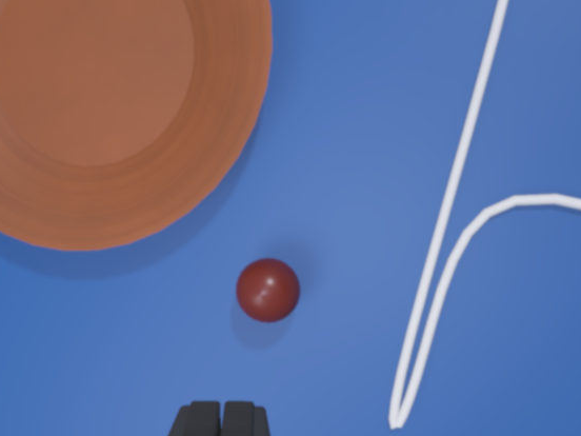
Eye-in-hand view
In its own frame, the gripper should go toward the plate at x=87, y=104 by 0.073 m left and 0.071 m up.
In its own frame, the gripper should go toward point x=47, y=118 by 0.094 m left and 0.065 m up.
The gap between the jaw tips and the ball is about 0.113 m.
